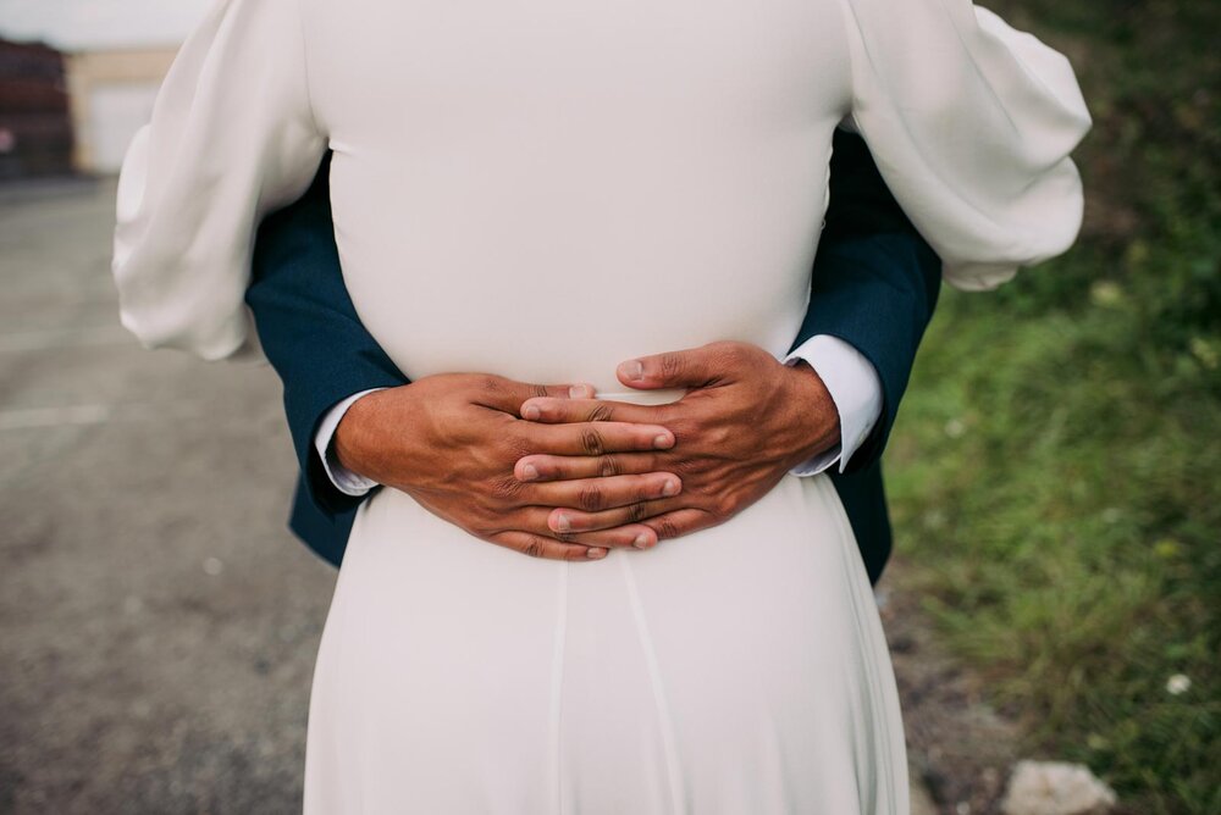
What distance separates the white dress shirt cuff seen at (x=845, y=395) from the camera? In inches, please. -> 34.2 inches.
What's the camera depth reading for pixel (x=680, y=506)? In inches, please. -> 32.5 inches.
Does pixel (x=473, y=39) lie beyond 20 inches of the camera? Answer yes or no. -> Yes.
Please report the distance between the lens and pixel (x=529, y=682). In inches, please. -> 31.5 inches.
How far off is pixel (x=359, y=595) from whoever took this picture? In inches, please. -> 33.6 inches.
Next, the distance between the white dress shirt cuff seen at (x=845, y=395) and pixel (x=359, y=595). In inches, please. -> 11.3 inches.
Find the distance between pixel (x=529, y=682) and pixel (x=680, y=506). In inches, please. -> 4.7 inches.
